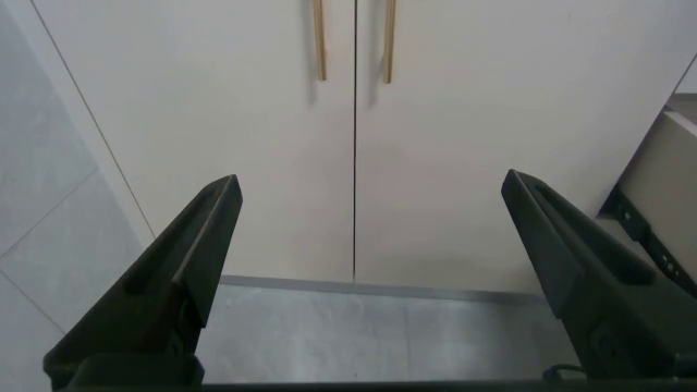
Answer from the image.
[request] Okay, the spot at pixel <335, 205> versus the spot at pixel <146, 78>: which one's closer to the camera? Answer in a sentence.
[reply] The spot at pixel <146, 78> is nearer.
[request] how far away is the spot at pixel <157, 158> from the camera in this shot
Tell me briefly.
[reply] Roughly 592 millimetres.
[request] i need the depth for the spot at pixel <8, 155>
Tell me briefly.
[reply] Close to 462 millimetres.
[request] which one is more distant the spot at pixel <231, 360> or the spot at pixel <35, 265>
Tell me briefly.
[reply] Farther: the spot at pixel <231, 360>
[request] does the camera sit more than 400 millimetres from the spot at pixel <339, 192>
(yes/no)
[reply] yes
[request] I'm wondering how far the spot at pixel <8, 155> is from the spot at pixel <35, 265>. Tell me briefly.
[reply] Best guess: 162 millimetres.
